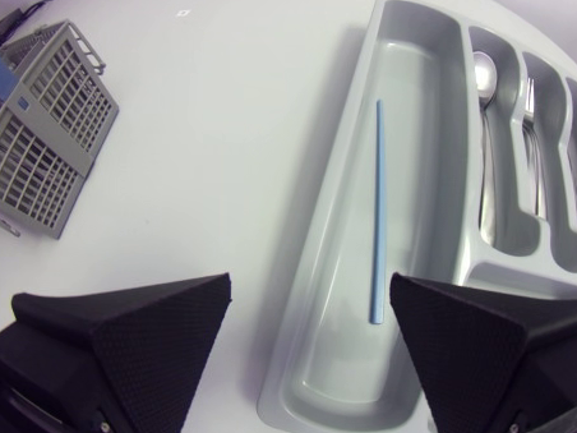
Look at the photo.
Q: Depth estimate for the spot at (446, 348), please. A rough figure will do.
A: Maybe 6 cm.
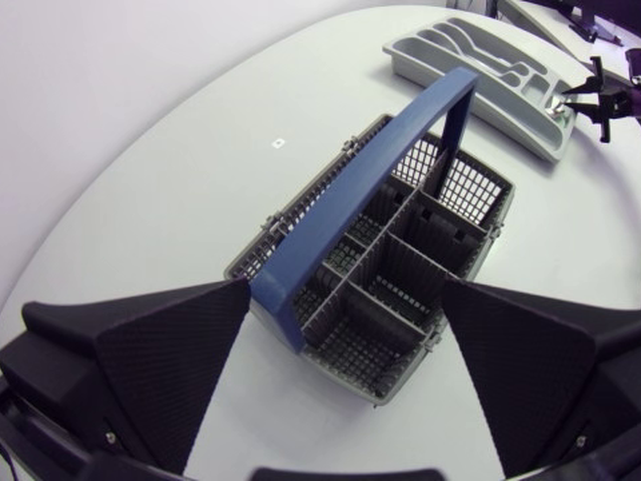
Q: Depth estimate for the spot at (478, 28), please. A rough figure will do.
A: Maybe 49 cm.
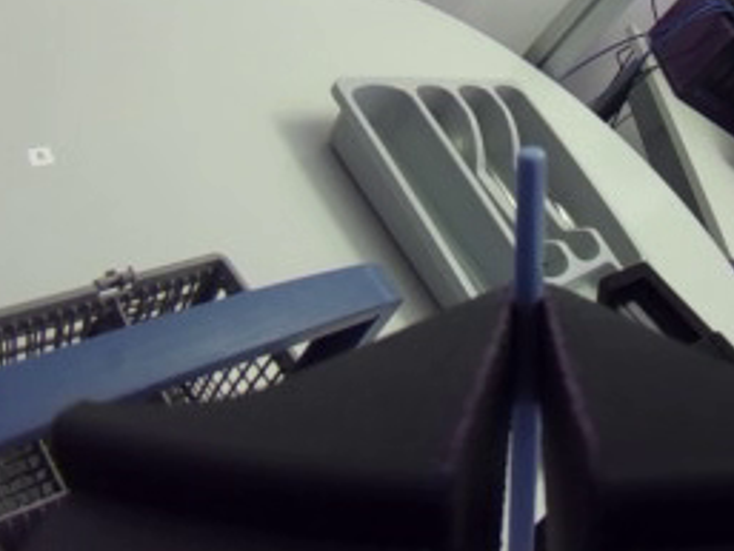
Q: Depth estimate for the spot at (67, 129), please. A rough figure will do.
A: Maybe 44 cm.
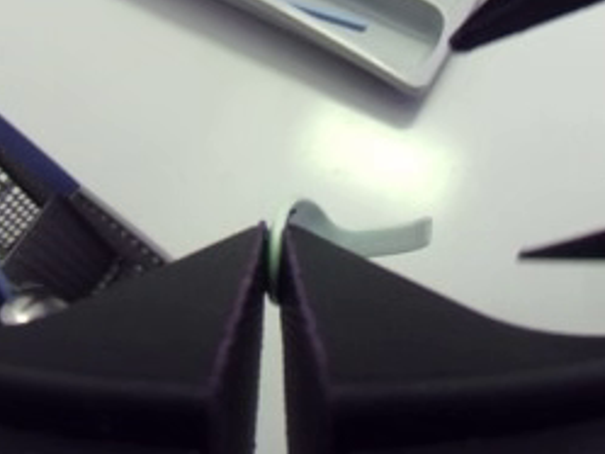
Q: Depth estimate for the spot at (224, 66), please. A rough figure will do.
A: Maybe 43 cm.
